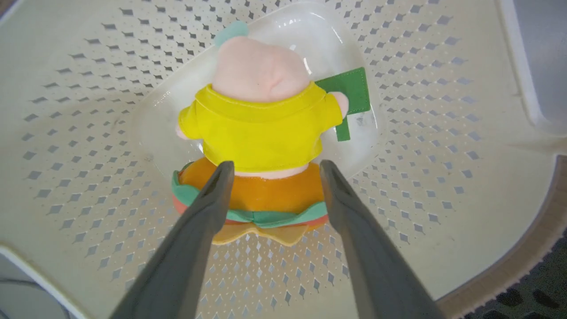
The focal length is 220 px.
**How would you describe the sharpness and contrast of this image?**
The image is slightly soft and hazy, with low contrast.

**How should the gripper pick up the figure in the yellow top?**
Grasp it gently around the torso.

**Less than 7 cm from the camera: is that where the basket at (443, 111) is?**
No.

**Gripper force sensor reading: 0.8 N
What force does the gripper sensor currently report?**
0.8 N

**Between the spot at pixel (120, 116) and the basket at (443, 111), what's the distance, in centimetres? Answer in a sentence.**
The distance separating the spot at pixel (120, 116) and the basket at (443, 111) is roughly 27.8 cm.

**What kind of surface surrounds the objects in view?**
A pale plastic surface with many small holes.

